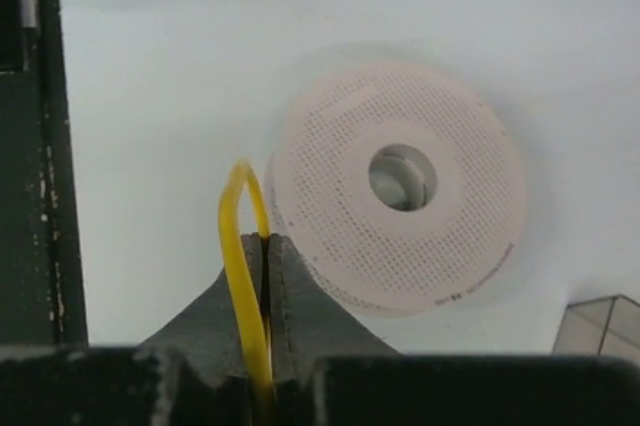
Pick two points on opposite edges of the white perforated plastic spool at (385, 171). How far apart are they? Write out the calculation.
Physical span ≈ 19.5 cm
Endpoints: (317, 83), (476, 289)
Span in the image = sqrt((476 - 317)^2 + (289 - 83)^2) = 260 px
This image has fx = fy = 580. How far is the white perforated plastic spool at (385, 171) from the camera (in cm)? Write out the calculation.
Depth = focal length * physical span / span in the image = 580 * 19.5 / 260 = 43.5 cm
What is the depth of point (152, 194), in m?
0.472
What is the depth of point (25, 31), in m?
0.498
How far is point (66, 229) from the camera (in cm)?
45.6
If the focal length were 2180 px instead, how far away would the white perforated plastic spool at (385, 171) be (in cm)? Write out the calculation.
Depth = focal length * physical span / span in the image = 2180 * 19.5 / 260 = 163.5 cm
